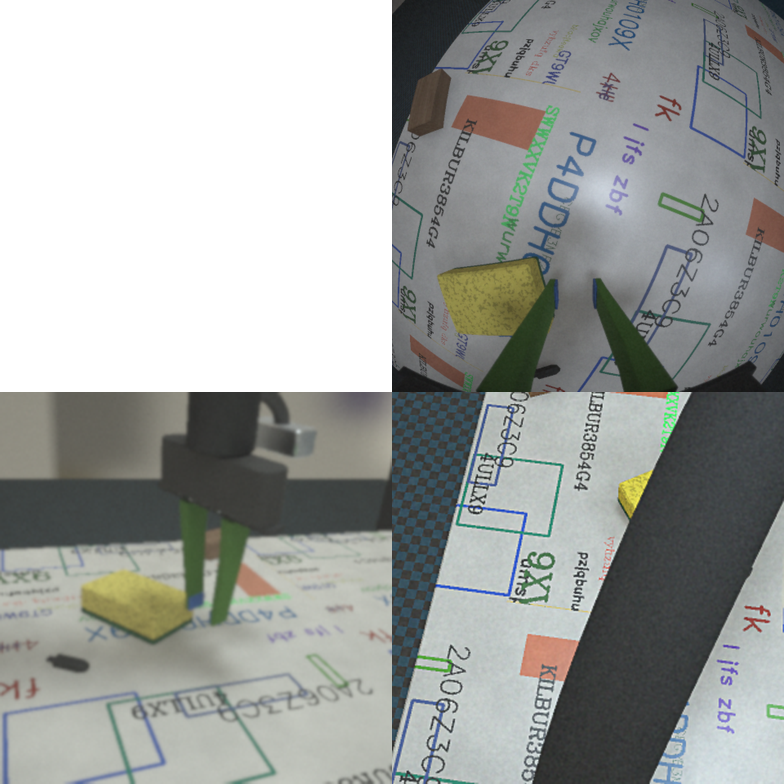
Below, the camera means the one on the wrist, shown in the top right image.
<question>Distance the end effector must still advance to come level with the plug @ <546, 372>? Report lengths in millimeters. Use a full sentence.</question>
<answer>Along the tool axis, the plug @ <546, 372> sits beyond the tool tip by 16 mm.</answer>
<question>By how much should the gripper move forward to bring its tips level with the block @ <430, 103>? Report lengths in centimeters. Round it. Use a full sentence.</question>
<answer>Only counting the approach direction, the block @ <430, 103> is forward of the fingertip plane by 3 cm.</answer>
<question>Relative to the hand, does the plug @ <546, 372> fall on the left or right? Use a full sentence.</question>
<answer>From the hand's current position, the plug @ <546, 372> is to the left.</answer>
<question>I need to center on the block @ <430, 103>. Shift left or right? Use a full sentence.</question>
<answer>With respect to the fingers, the block @ <430, 103> is located on the left.</answer>
